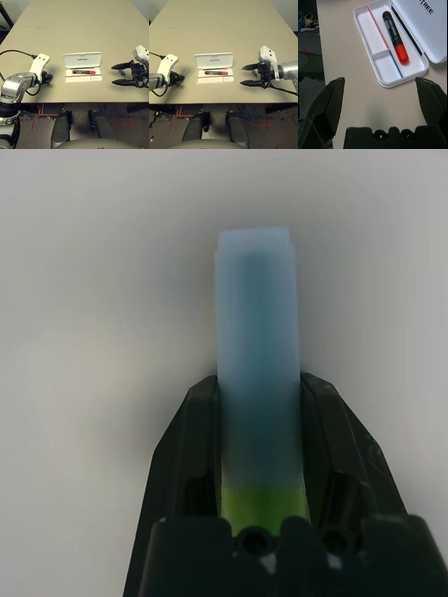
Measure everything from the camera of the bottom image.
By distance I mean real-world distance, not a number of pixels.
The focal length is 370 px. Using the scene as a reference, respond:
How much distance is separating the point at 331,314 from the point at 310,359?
17 mm

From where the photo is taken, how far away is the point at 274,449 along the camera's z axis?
0.110 m

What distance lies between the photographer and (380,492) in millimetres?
74

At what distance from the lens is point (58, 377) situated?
0.450ft

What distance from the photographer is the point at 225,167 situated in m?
0.129

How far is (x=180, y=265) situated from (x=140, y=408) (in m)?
0.053

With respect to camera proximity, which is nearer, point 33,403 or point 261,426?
point 261,426

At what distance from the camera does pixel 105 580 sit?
135 millimetres

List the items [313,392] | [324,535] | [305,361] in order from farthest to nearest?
[305,361]
[313,392]
[324,535]

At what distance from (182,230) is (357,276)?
0.207ft

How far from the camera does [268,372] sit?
0.110 meters

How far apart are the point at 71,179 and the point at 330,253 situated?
98mm

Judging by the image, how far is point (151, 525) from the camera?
2.84 inches

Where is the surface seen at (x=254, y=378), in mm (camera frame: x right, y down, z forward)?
(9, 1, 110)

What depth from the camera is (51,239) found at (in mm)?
137

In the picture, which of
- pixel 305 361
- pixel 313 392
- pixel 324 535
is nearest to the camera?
pixel 324 535

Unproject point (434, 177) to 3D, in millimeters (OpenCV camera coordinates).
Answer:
(70, -65, 120)

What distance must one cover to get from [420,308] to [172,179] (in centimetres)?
9.7

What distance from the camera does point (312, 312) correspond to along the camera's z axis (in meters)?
0.126

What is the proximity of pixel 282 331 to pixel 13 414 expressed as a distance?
0.105 meters

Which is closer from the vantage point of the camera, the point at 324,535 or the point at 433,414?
the point at 324,535

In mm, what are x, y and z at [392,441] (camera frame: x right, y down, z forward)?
(57, 23, 122)
